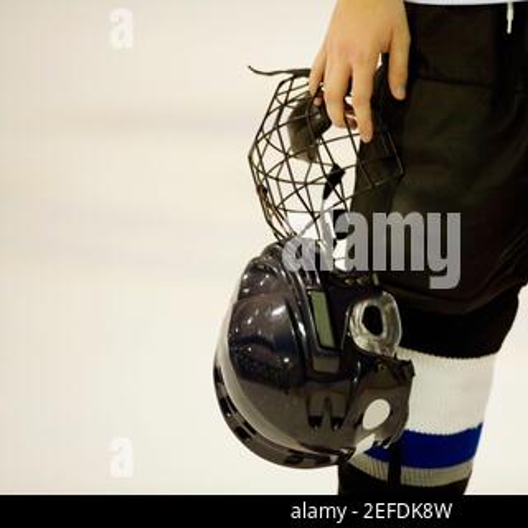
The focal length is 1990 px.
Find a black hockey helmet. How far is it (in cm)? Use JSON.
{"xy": [311, 302], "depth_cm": 199.4}
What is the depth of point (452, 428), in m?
2.106
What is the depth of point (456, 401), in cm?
209.6
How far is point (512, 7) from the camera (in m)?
1.964
